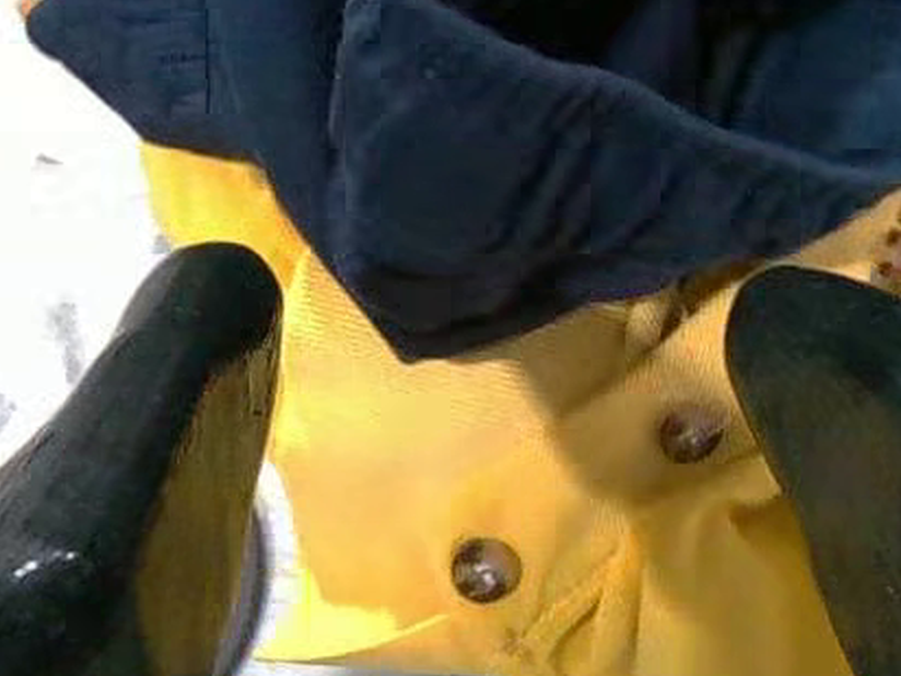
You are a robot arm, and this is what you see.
The small round button at (486, 569) lies at roughly 177 mm from the camera.
The vector from the small round button at (486, 569) to the yellow shirt at (665, 604) has a length of 35 mm.
To grasp the small round button at (486, 569), the gripper must open about 15 mm.
The camera depth at the yellow shirt is 164 mm.
